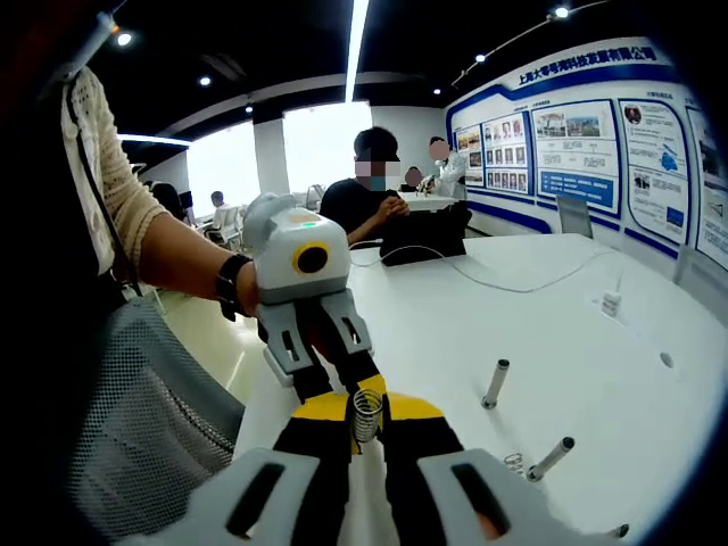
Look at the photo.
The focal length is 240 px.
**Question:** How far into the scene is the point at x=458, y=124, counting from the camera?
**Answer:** 3.43 m.

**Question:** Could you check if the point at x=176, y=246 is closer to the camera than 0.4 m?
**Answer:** Yep.

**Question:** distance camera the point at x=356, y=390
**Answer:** 0.16 m.

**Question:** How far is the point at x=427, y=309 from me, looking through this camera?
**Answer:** 0.38 m.

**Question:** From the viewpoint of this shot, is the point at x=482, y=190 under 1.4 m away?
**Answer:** Nope.

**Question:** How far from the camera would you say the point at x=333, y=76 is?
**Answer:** 2.76 m.

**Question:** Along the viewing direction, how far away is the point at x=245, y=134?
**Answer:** 3.60 m.

